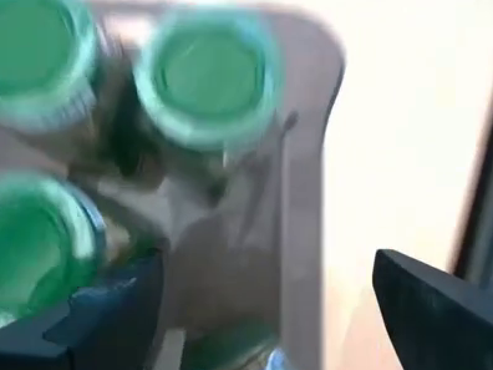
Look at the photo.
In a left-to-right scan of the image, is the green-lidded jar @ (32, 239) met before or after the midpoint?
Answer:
Before.
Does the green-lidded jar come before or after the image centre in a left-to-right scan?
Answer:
Before.
